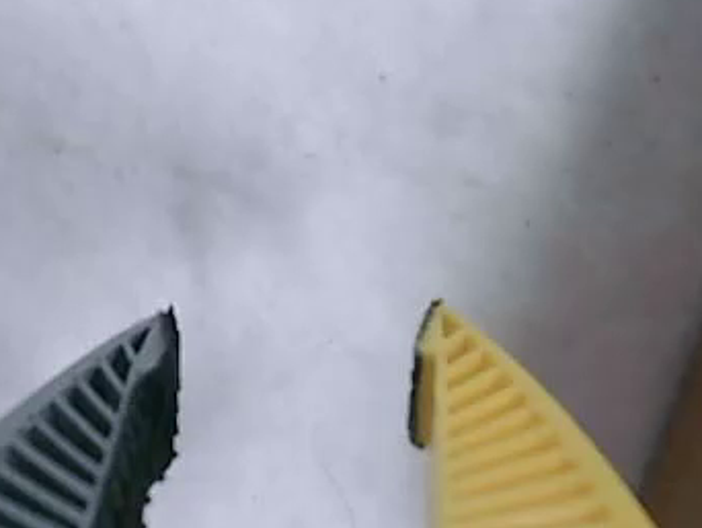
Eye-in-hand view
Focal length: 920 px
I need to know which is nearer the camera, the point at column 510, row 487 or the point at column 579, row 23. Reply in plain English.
The point at column 510, row 487 is closest.
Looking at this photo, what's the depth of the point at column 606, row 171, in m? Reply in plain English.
0.156 meters.
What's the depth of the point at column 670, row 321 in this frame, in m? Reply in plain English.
About 0.161 meters.
